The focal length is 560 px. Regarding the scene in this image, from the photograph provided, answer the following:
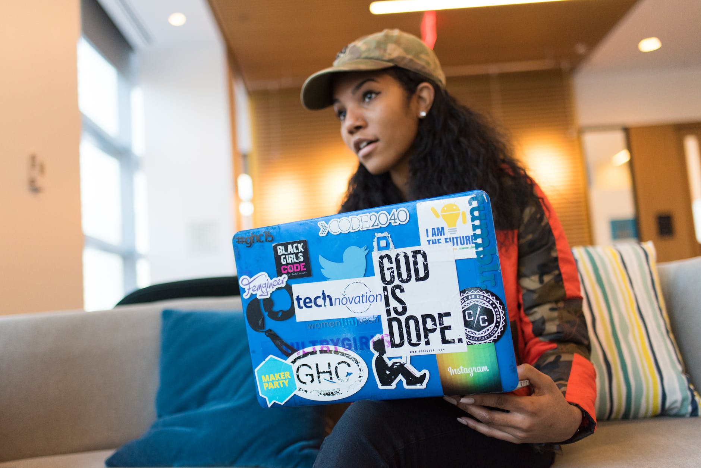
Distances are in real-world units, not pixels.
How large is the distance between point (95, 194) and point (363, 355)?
3.51 m

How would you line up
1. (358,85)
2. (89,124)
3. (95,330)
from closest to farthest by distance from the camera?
(358,85)
(95,330)
(89,124)

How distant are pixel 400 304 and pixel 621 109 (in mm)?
5090

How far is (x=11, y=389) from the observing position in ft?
4.55

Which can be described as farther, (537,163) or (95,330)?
(537,163)

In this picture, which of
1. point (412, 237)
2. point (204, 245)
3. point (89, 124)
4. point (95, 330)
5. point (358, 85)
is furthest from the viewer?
point (204, 245)

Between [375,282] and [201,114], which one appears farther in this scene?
[201,114]

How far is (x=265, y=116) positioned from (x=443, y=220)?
460 centimetres

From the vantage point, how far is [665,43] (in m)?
4.44

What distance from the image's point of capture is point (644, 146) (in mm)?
5008

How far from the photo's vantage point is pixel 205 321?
4.79 ft

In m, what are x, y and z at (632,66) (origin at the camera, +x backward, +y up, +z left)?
(-4.98, 1.48, -2.50)

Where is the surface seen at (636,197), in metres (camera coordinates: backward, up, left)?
(-4.96, 0.32, -2.52)

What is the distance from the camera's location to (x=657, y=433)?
115 centimetres

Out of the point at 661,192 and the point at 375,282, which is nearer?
the point at 375,282

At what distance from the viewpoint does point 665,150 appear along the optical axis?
16.4ft

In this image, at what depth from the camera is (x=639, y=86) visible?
5.06m

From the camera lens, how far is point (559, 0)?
3936mm

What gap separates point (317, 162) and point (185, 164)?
118 centimetres

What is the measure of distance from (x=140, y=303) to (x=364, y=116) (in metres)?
1.05

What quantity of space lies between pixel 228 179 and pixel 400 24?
5.73ft

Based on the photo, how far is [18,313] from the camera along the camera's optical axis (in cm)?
207

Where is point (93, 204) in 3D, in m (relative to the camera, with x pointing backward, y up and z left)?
(-3.72, 0.20, 1.69)
